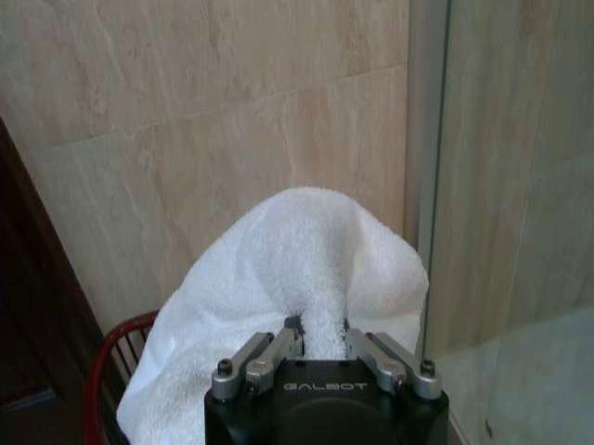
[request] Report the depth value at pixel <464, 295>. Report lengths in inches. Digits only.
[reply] 22.4
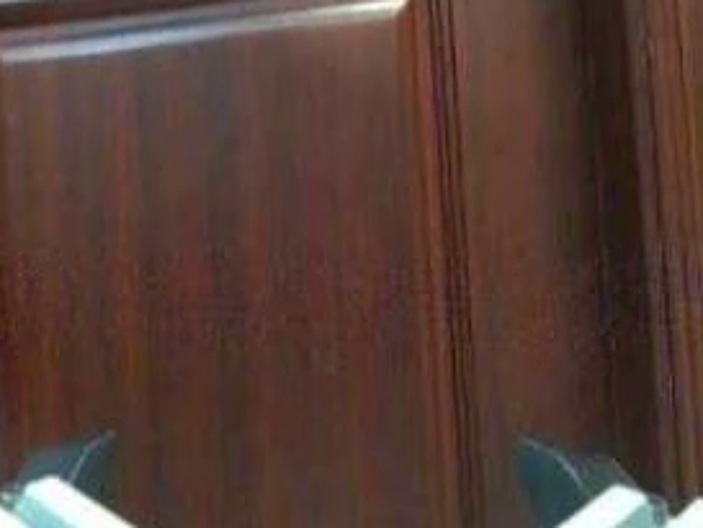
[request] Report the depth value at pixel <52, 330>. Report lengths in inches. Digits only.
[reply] 29.4
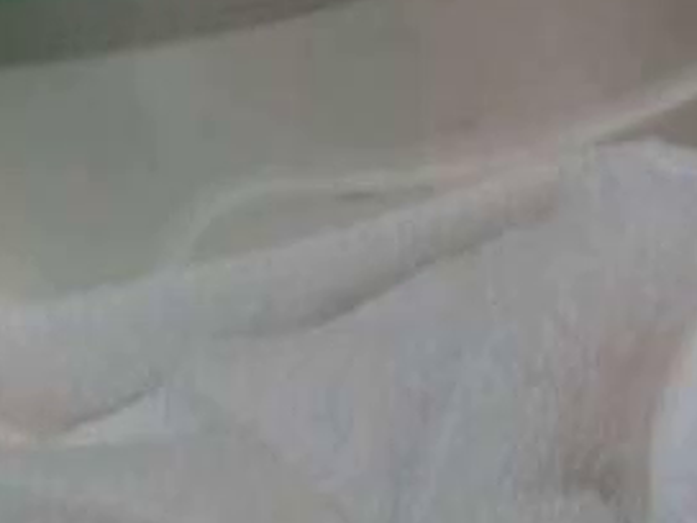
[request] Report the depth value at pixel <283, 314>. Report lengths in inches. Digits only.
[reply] 13.8
